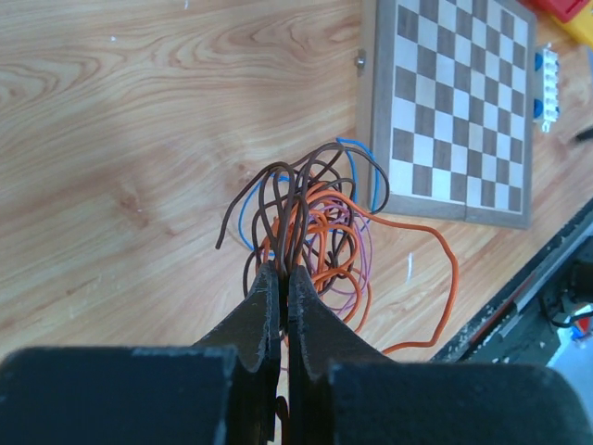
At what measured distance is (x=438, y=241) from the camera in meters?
0.461

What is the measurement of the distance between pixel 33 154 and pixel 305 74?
0.742 feet

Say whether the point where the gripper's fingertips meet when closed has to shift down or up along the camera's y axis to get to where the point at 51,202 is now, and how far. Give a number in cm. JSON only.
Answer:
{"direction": "up", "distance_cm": 3.2}

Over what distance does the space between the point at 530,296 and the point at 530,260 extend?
5.1 cm

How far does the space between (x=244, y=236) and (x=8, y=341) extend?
0.170 metres

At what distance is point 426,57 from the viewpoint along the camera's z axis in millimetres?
415

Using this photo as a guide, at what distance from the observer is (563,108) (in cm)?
63.4

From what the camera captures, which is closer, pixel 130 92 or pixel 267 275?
pixel 267 275

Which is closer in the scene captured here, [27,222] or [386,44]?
[27,222]

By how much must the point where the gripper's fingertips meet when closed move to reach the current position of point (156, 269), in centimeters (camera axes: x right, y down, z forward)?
(-9.7, 1.5, 13.7)

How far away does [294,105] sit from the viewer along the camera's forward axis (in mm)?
354

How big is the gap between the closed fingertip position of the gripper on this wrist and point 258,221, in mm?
185

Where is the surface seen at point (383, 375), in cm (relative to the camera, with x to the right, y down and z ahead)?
(0.7, 1.3, 3.3)

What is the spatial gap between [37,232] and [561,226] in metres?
0.692

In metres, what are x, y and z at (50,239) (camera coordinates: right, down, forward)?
(-0.157, 0.011, 0.250)

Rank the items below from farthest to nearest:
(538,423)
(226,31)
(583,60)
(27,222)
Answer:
1. (583,60)
2. (226,31)
3. (27,222)
4. (538,423)

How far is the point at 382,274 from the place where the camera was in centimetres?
41.2

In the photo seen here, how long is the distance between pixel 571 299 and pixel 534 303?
0.085m

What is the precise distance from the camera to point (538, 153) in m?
0.590

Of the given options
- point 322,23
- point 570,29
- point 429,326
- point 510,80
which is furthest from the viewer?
point 570,29

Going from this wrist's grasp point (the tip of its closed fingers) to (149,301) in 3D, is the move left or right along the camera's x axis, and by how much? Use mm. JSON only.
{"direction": "left", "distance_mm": 101}

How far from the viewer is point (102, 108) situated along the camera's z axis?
0.879 feet

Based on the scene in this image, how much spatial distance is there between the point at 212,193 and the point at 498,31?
0.413 metres

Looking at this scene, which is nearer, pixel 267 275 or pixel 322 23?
pixel 267 275

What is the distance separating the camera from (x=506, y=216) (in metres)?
0.495

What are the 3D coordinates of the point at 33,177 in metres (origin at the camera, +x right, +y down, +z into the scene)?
(-0.165, -0.028, 0.246)

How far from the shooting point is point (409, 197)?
0.398 m
